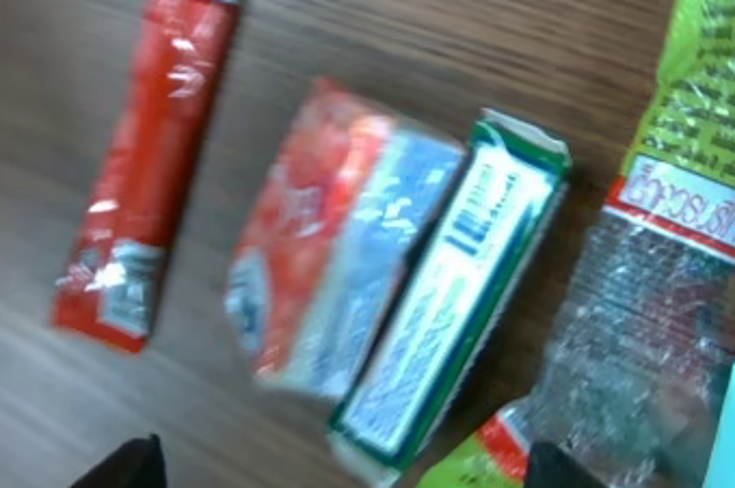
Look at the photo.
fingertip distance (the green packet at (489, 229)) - 3.6 in.
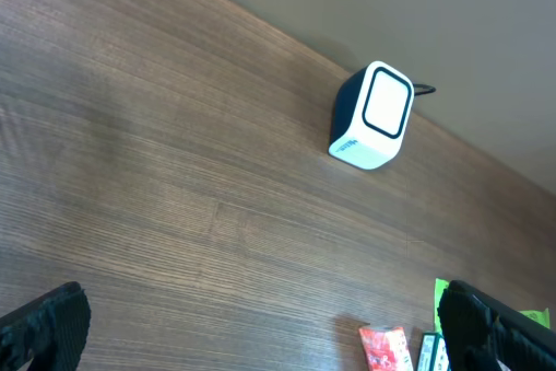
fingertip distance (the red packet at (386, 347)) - 14.6 in.
